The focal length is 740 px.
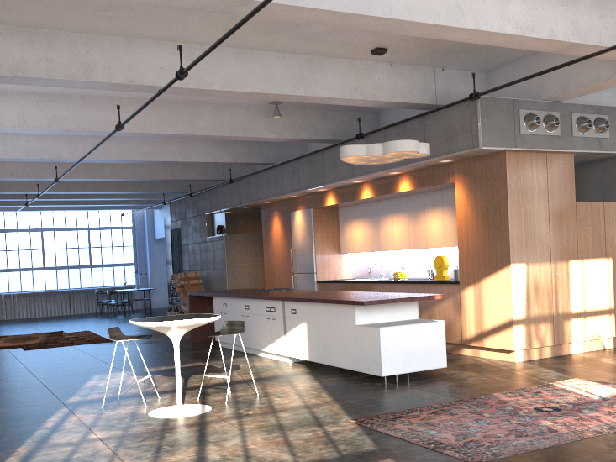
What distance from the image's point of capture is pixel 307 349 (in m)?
9.90

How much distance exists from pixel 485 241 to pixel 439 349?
1914mm

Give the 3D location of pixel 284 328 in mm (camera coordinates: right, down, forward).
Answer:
(-333, 1393, 10544)

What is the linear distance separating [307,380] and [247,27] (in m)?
4.08

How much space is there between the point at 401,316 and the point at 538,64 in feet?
12.3

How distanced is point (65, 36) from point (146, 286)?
19894 mm

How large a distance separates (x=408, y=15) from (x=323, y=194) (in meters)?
7.57

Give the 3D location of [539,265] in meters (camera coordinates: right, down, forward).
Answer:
(3.01, 0.44, 9.53)

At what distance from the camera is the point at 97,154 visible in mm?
13873

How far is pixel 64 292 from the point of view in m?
26.0

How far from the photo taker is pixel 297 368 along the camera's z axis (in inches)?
393

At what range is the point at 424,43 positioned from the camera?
29.5 ft

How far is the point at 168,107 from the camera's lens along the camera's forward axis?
11525 millimetres

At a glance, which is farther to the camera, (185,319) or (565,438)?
(185,319)

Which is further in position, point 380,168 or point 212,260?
point 212,260

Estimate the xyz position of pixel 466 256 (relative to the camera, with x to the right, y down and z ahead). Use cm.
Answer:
(218, 35, 1012)

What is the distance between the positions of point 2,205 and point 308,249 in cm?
1164

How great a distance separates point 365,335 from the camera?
8.49m

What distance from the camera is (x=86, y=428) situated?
272 inches

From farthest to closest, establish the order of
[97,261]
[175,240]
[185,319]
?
[97,261]
[175,240]
[185,319]

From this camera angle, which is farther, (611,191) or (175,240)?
(175,240)

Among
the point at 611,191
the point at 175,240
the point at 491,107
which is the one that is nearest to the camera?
the point at 491,107

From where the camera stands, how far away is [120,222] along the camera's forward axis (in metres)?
27.1
